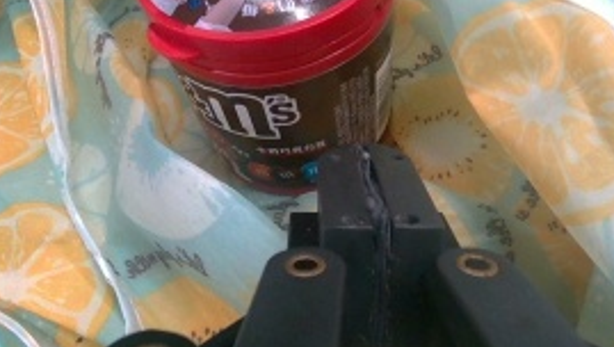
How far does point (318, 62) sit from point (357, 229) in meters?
0.051

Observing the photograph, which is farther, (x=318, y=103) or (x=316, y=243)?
(x=318, y=103)

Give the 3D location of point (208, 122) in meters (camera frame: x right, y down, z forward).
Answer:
(-0.028, -0.015, 0.144)

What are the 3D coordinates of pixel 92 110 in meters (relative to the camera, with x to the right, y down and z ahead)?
(-0.064, -0.019, 0.150)

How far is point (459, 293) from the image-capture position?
0.205ft

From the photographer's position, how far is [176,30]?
0.107m

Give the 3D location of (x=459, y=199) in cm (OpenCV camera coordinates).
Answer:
(4.3, 0.7, 13.8)

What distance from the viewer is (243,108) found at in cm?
12.4

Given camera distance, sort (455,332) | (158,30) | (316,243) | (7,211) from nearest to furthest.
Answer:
(455,332), (316,243), (158,30), (7,211)

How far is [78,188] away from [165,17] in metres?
0.061

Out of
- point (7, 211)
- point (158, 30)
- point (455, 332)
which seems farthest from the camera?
point (7, 211)

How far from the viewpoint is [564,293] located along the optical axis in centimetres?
12.4

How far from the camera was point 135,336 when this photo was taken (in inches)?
2.33

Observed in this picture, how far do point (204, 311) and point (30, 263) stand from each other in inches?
1.96

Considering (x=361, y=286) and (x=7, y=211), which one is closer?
(x=361, y=286)

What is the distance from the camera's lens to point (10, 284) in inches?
5.17

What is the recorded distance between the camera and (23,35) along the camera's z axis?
16.1 centimetres

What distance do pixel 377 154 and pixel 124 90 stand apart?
87 millimetres

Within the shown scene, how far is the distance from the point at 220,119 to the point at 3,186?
0.069 metres

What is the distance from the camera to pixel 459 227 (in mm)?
133

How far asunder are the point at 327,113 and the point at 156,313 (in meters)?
0.067

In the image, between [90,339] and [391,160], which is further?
[90,339]

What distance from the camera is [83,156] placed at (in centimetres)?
14.6
